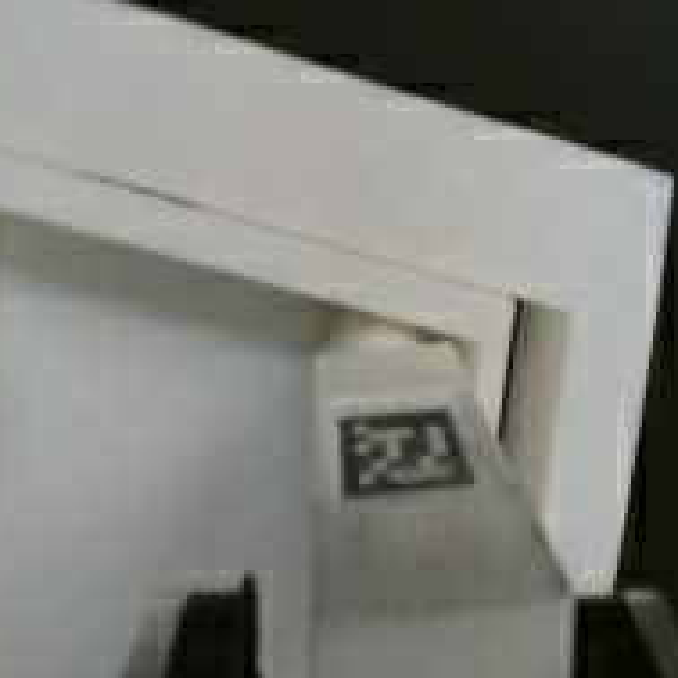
How far away does the spot at pixel (303, 374) sit from the point where this was shot in centimeters? Tell me briefly.
Looks like 15.2 centimeters.
I need the actual distance from the spot at pixel (511, 521) to the spot at pixel (331, 170), not the on-screen one. In centimeters, please. Tell me briefly.
About 6.3 centimeters apart.
Can you tell how far the spot at pixel (511, 521) is from the camera in centimeters? Tell me briefly.
Somewhere near 7.1 centimeters.
Which is farther out, the spot at pixel (19, 84) or the spot at pixel (450, 636)? Tell me briefly.
The spot at pixel (19, 84) is further.
How far away from the viewer does the spot at pixel (500, 141) sit in centimeters? Tell me briefly.
11.9 centimeters, roughly.
Is the spot at pixel (238, 69) less than 30 centimeters away from where the picture was taken? Yes or no?
yes
Measure the straight-line distance from the spot at pixel (450, 636) to the spot at pixel (303, 374). In centimeters, please. Tell me briefly.
That's roughly 9.4 centimeters.
The spot at pixel (331, 170): less than 30 centimeters from camera? Yes or no?
yes
